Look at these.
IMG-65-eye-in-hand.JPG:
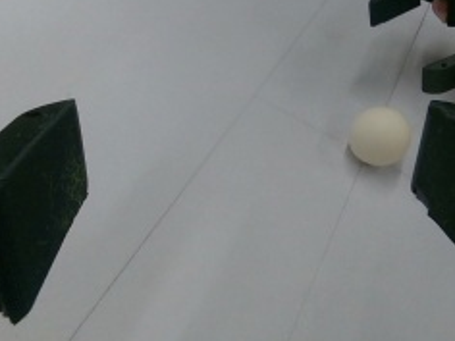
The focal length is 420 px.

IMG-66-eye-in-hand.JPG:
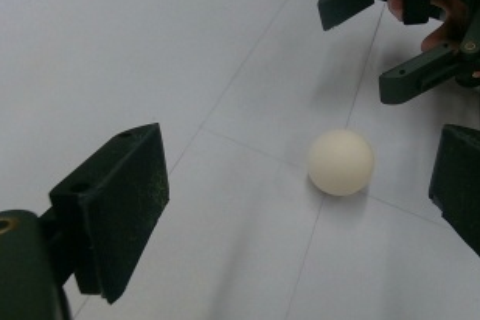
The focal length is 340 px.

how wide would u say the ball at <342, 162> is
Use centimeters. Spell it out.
four centimetres
